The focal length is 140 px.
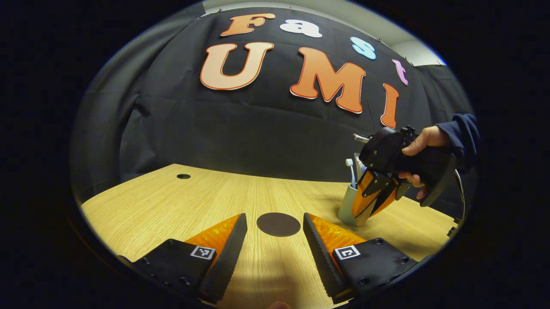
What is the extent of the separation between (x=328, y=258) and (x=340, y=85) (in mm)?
734

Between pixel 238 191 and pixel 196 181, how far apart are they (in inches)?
6.70

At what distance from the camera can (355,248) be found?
0.061 metres

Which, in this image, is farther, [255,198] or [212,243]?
[255,198]

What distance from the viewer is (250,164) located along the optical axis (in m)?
0.609

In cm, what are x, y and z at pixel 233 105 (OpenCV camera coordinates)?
(-17.0, -25.4, 52.1)

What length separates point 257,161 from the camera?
60.8cm

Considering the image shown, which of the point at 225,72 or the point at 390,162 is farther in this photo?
the point at 225,72

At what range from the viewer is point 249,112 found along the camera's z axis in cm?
53.7

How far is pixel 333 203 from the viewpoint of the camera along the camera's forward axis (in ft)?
1.393

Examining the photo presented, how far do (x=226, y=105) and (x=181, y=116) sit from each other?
0.747 ft

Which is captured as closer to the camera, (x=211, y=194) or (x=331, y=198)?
(x=211, y=194)

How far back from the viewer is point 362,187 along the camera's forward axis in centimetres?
21.3

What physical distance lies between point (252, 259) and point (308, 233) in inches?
5.18

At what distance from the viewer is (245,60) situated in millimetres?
457

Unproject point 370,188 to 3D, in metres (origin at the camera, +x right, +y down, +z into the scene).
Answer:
(0.164, 0.057, 0.189)

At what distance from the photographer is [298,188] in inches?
21.75

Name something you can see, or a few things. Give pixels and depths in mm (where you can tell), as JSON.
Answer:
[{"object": "cup", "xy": [346, 207], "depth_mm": 300}, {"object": "dark sleeve", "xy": [463, 138]}, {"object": "round dark coaster", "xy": [278, 223], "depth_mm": 287}]
